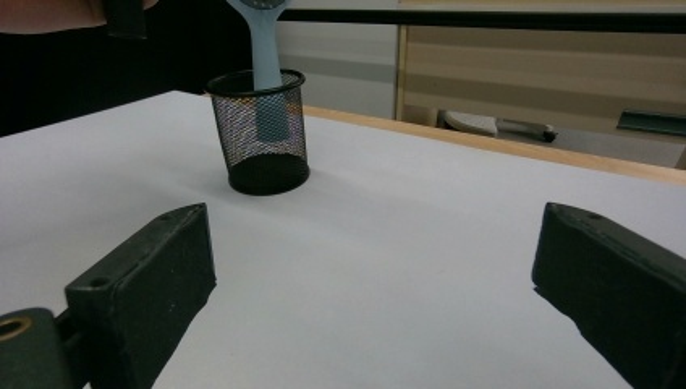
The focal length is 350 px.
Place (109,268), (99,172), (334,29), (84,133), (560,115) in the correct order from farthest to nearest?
(334,29), (560,115), (84,133), (99,172), (109,268)

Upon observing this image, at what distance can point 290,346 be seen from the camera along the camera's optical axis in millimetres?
192

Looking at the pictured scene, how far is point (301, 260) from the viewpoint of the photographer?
252 mm

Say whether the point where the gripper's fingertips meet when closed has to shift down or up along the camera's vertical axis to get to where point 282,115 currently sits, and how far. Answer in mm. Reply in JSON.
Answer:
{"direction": "up", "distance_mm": 74}

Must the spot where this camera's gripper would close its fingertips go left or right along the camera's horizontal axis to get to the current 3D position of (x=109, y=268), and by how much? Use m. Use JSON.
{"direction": "left", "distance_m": 0.049}

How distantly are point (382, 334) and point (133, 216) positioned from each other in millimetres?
238

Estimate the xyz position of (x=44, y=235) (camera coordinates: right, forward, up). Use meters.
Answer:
(-0.241, 0.282, -0.034)

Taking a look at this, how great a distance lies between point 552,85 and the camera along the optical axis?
1.229 metres

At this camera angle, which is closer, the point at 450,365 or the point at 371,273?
the point at 450,365

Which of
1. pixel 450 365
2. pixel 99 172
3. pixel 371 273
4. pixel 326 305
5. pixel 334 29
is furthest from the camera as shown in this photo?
pixel 334 29

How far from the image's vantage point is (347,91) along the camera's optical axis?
163.4 cm

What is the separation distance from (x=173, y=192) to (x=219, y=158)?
0.263 ft

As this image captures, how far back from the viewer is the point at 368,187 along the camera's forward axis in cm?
34.0

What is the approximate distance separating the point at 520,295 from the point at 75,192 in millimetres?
400

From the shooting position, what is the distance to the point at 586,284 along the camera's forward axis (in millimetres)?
79

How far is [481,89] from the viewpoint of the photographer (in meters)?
1.364

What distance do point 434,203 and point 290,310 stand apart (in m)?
0.163

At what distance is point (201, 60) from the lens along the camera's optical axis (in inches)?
50.35

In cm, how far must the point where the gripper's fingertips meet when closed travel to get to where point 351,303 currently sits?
12.1

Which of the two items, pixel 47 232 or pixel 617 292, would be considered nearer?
pixel 617 292

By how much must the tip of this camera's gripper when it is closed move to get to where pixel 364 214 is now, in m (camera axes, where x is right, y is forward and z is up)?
(0.010, 0.188, -0.011)

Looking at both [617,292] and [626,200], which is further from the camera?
[626,200]

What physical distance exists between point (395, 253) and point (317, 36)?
60.42 inches

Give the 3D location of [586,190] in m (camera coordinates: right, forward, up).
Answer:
(0.227, 0.324, 0.003)

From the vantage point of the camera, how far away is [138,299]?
0.061 metres

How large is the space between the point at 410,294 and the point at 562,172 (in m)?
0.238

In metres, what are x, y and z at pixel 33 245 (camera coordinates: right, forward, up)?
(-0.241, 0.272, -0.040)
